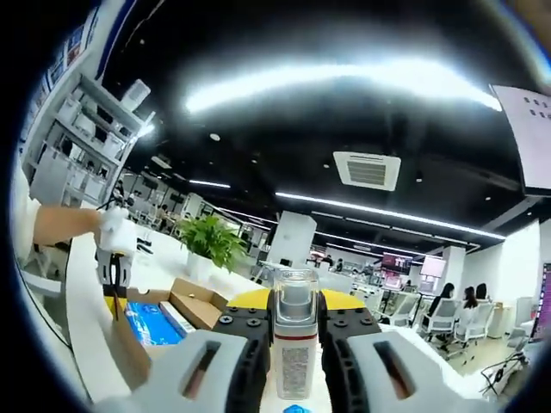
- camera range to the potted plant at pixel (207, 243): 77.5 cm
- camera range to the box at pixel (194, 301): 36.7 cm
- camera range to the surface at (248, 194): 504.7 cm
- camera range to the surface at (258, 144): 305.2 cm
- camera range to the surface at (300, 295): 10.0 cm
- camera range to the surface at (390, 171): 228.2 cm
